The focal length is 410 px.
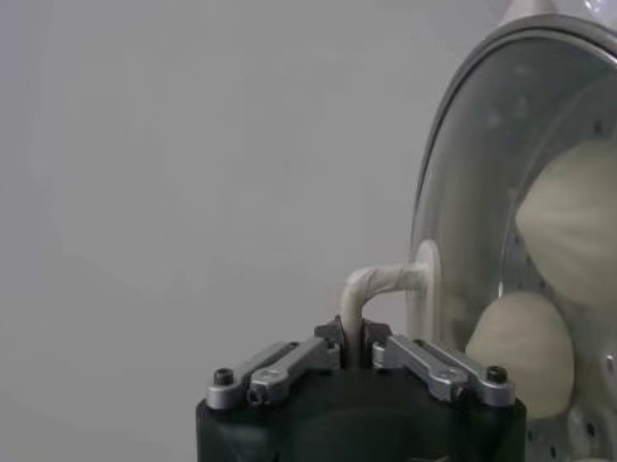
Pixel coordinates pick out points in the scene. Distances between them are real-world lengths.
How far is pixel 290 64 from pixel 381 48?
0.415 feet

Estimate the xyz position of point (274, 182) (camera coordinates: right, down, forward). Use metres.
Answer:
(-0.045, -0.065, 0.562)

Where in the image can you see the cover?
(475, 176)

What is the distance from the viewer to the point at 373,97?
0.564 m

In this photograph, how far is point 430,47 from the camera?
560 millimetres

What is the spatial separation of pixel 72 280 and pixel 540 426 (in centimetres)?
54.4

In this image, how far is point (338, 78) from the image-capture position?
564 millimetres

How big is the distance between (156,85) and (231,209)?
193mm

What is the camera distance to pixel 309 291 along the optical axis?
21.73 inches

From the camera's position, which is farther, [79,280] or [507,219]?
[79,280]

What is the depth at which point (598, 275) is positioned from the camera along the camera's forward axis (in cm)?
17.5

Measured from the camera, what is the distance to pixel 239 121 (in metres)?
0.563

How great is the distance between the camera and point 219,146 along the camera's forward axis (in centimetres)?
56.2

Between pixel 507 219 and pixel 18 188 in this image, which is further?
pixel 18 188

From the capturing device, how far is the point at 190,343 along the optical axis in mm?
543

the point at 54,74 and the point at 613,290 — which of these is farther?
the point at 54,74

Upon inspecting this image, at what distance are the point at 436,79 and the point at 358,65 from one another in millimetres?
110

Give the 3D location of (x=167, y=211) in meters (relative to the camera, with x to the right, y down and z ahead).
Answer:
(-0.186, -0.026, 0.556)
